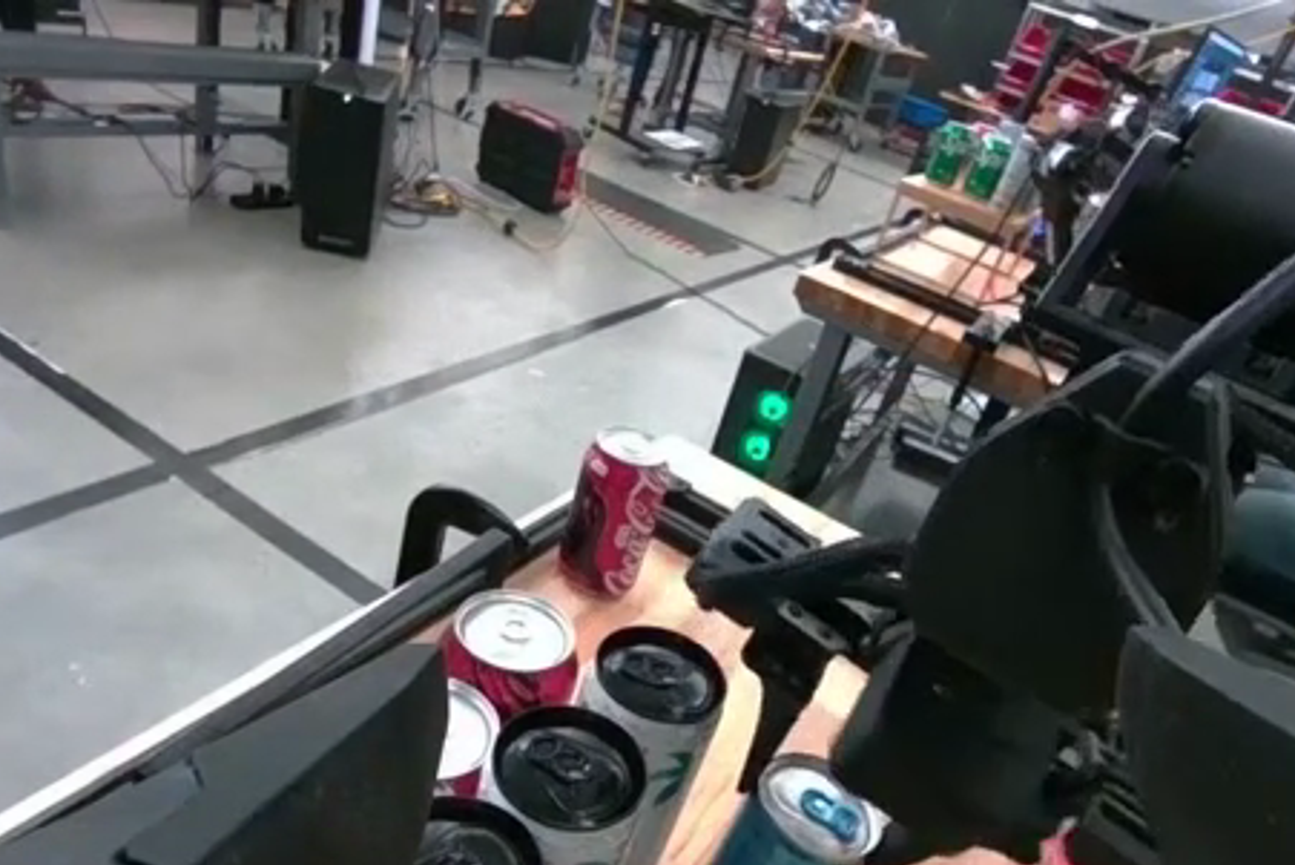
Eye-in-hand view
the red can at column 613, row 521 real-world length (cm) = 13.0
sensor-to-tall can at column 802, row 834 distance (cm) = 34.6
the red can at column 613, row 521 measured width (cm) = 6.5
